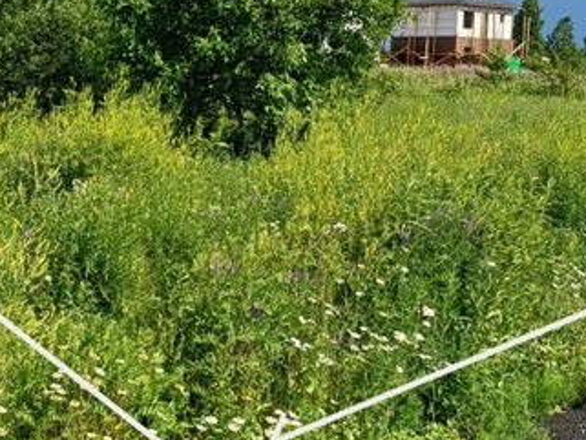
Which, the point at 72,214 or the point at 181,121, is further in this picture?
the point at 181,121

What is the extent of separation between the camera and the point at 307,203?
604 centimetres

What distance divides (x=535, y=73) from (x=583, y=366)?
2821cm

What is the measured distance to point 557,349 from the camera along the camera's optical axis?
625cm

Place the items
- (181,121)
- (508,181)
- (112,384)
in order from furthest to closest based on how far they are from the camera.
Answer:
(181,121)
(508,181)
(112,384)

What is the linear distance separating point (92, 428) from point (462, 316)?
2.37 metres

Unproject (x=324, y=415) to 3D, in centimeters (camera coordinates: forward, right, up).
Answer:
(488, 15, -92)

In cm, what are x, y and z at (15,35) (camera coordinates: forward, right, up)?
(1405, -389, 259)

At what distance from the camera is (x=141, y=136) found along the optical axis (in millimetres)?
8572

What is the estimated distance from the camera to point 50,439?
419 centimetres

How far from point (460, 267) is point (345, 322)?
2.99 ft

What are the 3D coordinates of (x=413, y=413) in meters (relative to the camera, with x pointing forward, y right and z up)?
(5.23, 0.61, -0.98)

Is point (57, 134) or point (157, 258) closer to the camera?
point (157, 258)

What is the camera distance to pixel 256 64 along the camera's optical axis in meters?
12.9

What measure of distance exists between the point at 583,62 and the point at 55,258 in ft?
122

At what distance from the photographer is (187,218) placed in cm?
580

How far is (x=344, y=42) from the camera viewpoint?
44.6ft

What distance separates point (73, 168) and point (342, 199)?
8.80 ft

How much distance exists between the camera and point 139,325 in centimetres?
518

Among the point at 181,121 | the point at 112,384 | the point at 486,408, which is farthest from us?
the point at 181,121

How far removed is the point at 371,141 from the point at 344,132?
3.94 feet

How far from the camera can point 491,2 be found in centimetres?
6100
